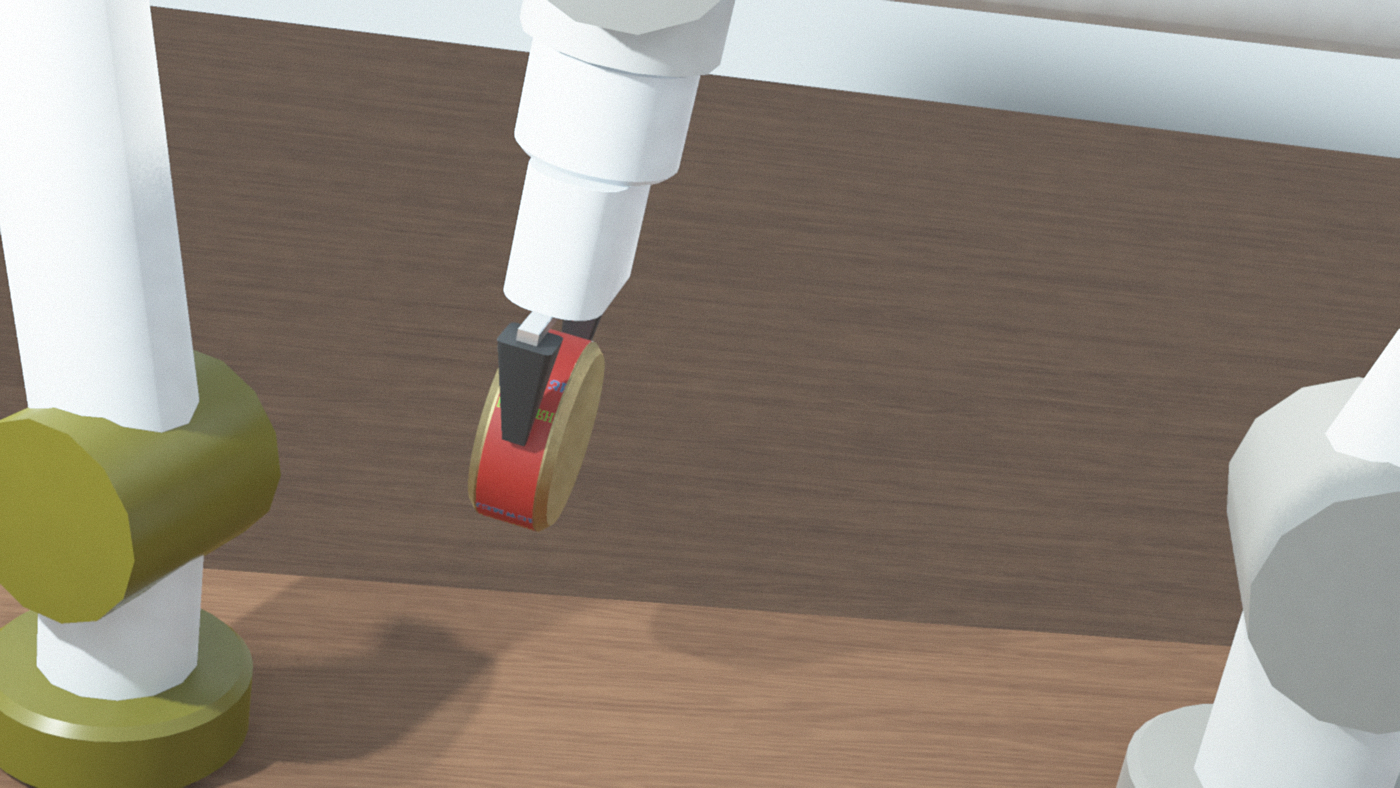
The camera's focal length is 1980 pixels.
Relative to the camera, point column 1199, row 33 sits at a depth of 73 centimetres.
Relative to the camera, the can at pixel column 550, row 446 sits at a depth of 81 centimetres.
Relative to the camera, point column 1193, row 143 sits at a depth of 537 centimetres.
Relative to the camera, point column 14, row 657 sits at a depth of 80 centimetres.
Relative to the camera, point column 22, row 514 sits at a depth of 74 centimetres.
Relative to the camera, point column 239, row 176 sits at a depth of 397 centimetres.
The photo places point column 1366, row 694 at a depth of 77 centimetres.
